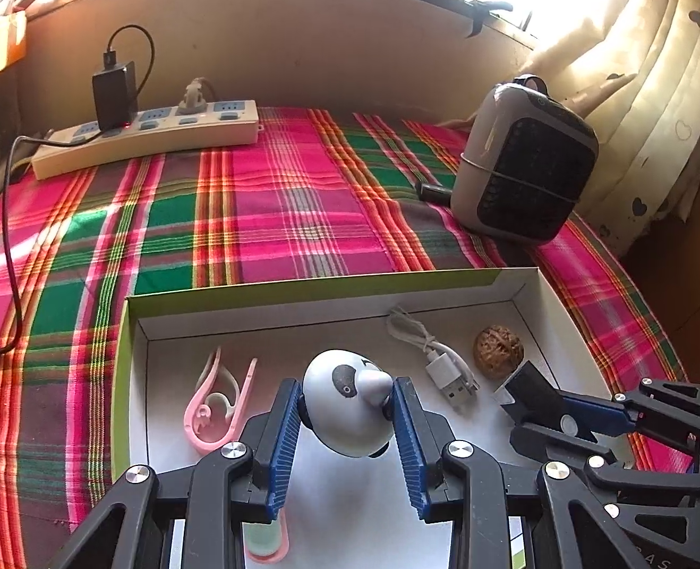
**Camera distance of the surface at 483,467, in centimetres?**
6.6 cm.

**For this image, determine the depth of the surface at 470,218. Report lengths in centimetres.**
24.8 cm.

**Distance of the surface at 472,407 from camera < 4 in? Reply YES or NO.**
NO.

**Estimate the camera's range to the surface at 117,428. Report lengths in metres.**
0.085 m.

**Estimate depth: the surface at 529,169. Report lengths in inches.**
8.4 in.

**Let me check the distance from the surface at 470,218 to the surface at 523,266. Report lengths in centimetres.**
6.6 cm.

